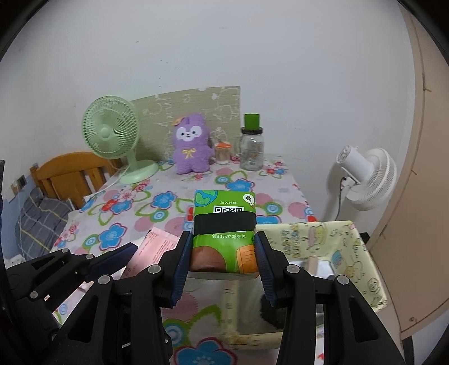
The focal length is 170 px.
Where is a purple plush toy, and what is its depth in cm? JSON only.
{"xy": [192, 154], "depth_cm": 56.1}
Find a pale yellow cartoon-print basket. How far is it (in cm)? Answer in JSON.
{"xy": [336, 242], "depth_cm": 23.5}
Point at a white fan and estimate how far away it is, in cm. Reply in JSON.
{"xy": [365, 175], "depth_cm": 51.4}
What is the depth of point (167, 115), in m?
0.612
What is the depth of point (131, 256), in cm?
13.1
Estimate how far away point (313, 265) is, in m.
0.206
